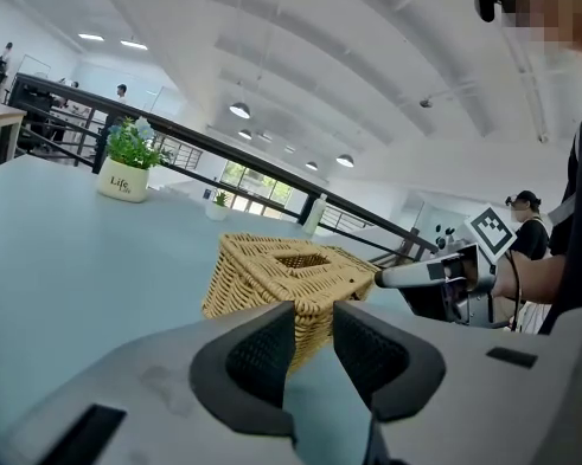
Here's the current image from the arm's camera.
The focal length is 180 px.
Estimate the camera's range to the point at x=373, y=86. No need to be exact.
approx. 2.8 m
which one is more distant the box at x=286, y=273 or the point at x=398, y=104
the point at x=398, y=104
Say whether the point at x=376, y=131 is located less than 1.7 m from the camera that shot this. Answer yes or no.
no
